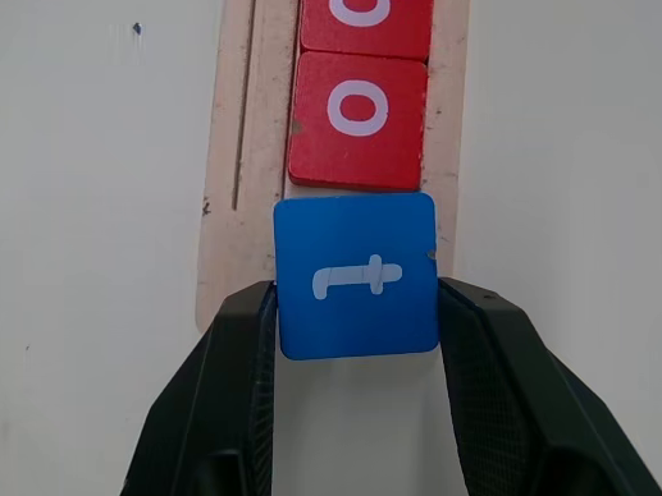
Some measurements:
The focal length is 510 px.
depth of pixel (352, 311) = 0.093 metres
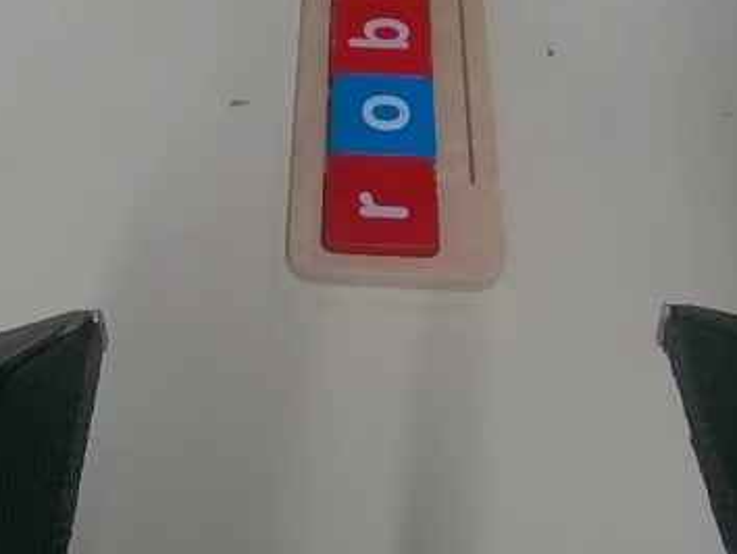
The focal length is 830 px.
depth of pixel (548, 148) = 0.272 metres
